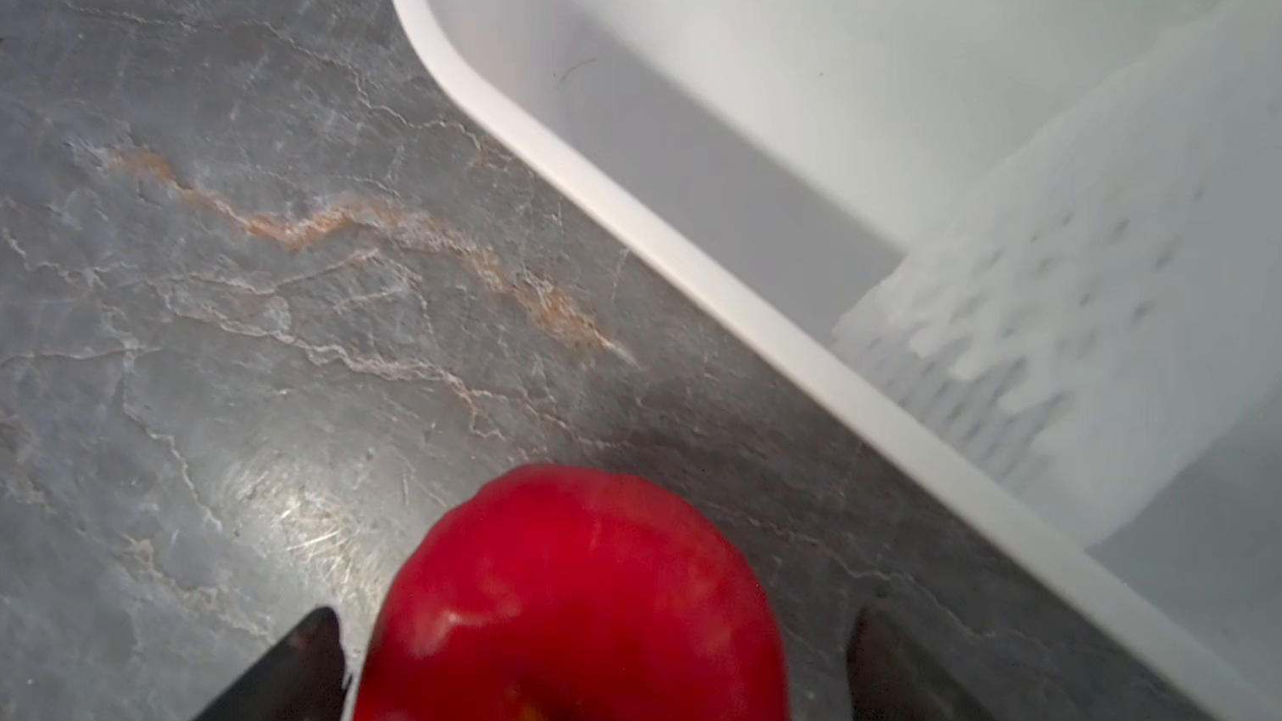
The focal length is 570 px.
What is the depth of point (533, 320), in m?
0.153
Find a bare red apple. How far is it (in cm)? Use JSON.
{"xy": [564, 663], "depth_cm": 7.9}
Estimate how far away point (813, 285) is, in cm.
14.2
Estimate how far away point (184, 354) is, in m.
0.166
